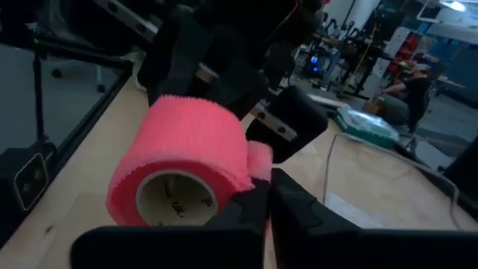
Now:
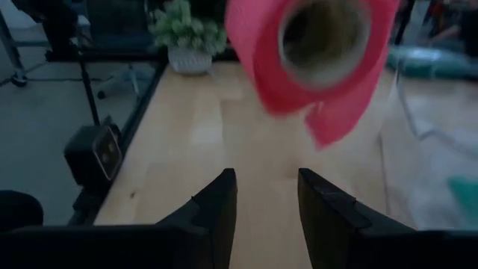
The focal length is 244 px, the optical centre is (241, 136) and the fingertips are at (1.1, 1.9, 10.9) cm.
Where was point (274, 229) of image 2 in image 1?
out of view
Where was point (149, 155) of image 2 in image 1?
[81, 182]
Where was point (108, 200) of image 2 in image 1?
[18, 233]
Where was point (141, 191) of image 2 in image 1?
[58, 227]
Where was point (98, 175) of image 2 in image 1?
[14, 205]
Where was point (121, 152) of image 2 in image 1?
[49, 176]
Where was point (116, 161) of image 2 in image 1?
[40, 188]
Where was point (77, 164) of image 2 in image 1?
out of view
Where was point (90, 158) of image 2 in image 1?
[8, 188]
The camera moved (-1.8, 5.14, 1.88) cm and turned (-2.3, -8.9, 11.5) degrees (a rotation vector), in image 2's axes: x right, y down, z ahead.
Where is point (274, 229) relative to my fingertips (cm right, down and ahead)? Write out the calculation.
Same point in image 1: out of view, so can't triangulate
Depth ≈ 20.8 cm
Right of the camera = (x - centre x) × depth / focal length = (274 - 241) × 20.8 / 244 = 2.8 cm
Down from the camera = (y - centre y) × depth / focal length = (229 - 136) × 20.8 / 244 = 7.9 cm
From the fingertips = (right, down, depth) - fingertips = (2.8, 7.9, 20.8) - (1.1, 1.9, 10.9) = (1.7, 6.0, 9.9) cm
Between the fingers? no
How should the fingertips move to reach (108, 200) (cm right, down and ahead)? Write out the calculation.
Same point in image 1: (18, 233)
Lens distortion: small
Without the rotation = (18, 233) rotated by (2.3, 8.9, -11.5) degrees = (101, 246)
Parallax in y = 246 - 200 = 46 px
Pixels from centre = 246 - 136 = 110 px
Depth = (focal length × move down - pixels from centre × move ahead) / parallax = (244 × 5.14 - 110 × 1.88) / 46 = (1254.16 - 206.8) / 46 = 1047.36 / 46 = 22.8 cm
Right of the camera ≈ -12.6 cm
Down from the camera ≈ 6.1 cm
From the fingertips = (right, down, depth) - fingertips = (-12.6, 6.1, 22.8) - (1.1, 1.9, 10.9) = (-13.7, 4.2, 11.9) cm
Between the fingers? no
